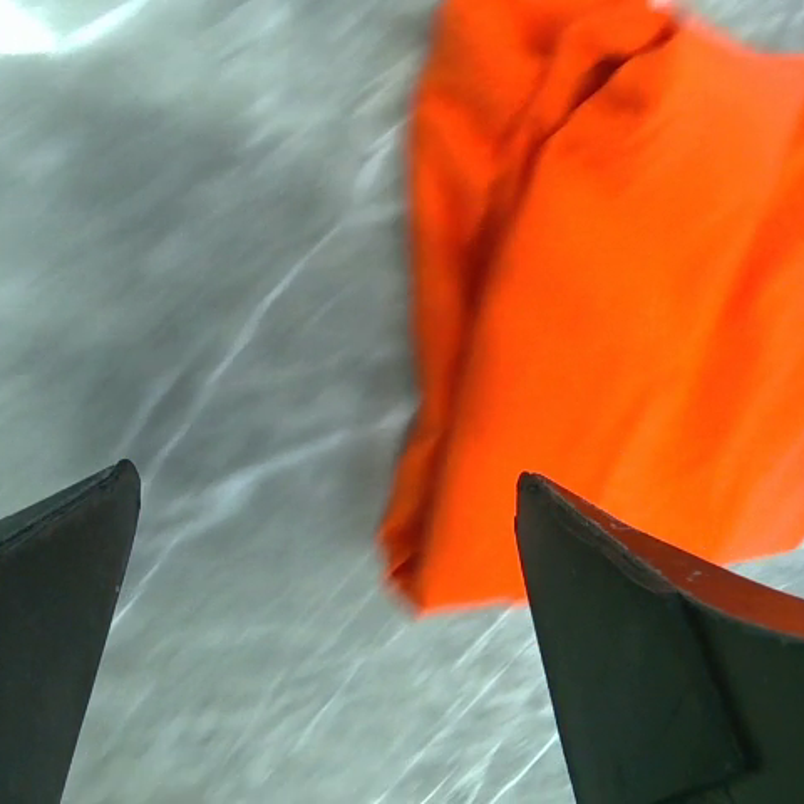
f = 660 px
distance from fingertips to the orange cloth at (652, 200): 12.7 cm
